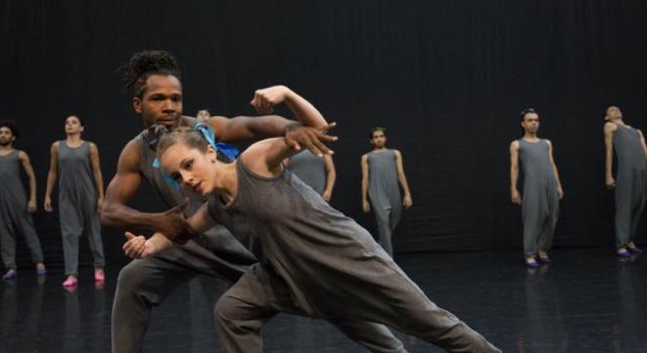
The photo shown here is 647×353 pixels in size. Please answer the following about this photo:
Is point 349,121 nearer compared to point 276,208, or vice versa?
point 276,208

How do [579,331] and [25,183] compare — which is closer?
[579,331]

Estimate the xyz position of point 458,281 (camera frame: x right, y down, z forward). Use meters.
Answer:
(1.00, 0.78, 6.12)

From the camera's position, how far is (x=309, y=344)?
12.9ft

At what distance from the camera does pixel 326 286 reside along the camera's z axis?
2673 millimetres

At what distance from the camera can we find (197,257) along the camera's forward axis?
117 inches

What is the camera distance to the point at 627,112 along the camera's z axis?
8.65m

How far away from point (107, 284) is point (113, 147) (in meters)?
2.16

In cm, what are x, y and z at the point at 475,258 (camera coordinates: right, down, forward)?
(143, 77, 774)

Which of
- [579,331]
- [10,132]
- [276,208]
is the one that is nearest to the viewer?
[276,208]

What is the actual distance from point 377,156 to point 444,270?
60.3 inches

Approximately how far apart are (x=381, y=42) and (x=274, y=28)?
1122mm

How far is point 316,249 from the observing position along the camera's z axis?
263 centimetres

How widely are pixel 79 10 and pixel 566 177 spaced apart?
5335 millimetres

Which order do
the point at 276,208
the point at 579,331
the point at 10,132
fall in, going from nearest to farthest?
the point at 276,208 < the point at 579,331 < the point at 10,132

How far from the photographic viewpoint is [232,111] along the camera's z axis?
8558 millimetres

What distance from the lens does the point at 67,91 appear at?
27.9 ft

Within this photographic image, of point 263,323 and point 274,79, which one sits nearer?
point 263,323

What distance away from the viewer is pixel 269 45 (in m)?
8.53

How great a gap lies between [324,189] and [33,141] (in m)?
3.28

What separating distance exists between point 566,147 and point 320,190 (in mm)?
3060

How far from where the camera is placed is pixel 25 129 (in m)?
8.52

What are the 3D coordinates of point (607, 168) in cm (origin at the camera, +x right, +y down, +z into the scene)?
(259, -7, 752)
